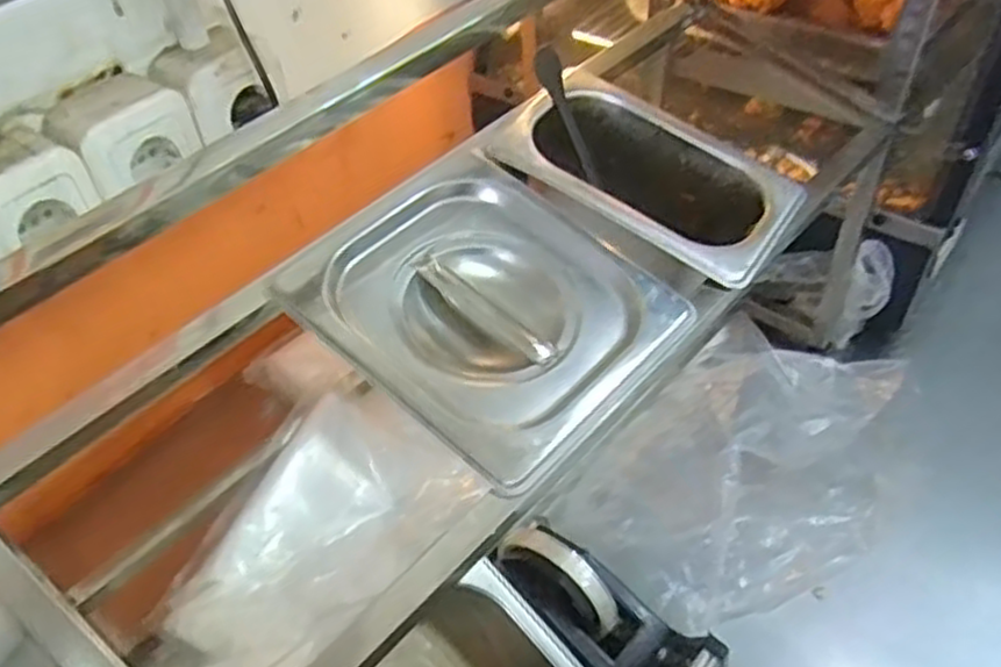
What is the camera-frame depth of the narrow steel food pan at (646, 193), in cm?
54.4
